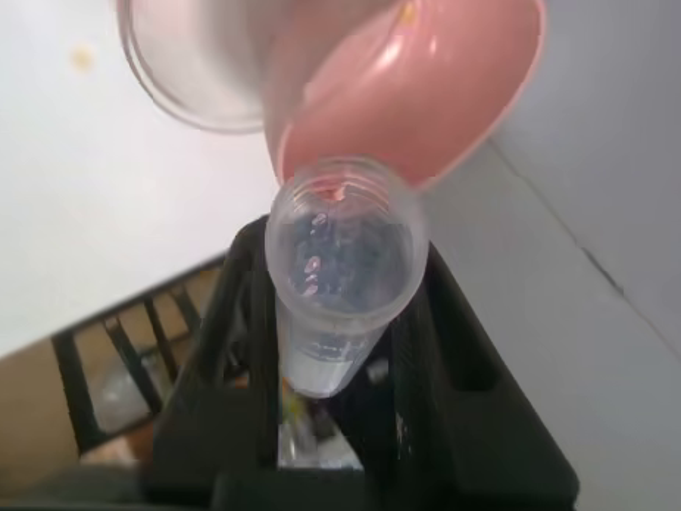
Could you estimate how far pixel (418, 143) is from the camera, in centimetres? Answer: About 31.1 cm.
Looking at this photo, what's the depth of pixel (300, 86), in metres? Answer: About 0.194 m.
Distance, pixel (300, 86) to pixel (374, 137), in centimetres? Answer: About 12.5 cm.
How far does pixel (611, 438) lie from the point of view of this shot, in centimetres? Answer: About 41.1 cm.
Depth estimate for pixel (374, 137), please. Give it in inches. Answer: About 12.4 in.
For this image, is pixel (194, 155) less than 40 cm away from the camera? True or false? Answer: True.
